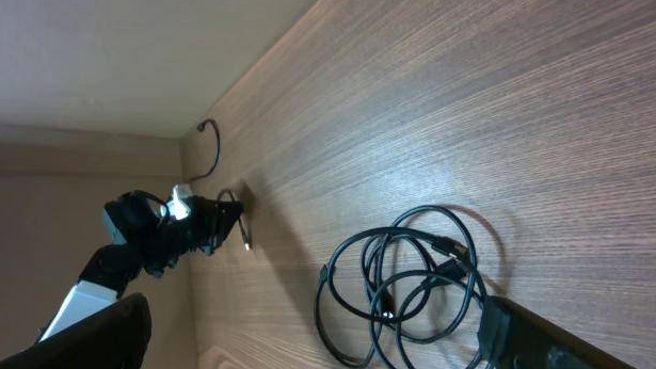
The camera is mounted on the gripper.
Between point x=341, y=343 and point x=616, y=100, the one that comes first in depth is point x=616, y=100.
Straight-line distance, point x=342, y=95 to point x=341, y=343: 33.5 centimetres.
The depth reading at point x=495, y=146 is 31.0 centimetres.
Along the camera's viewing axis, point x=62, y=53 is 54.0 centimetres out.
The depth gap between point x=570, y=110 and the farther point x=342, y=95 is 19.5 centimetres.
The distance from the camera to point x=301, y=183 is 53.6 centimetres.
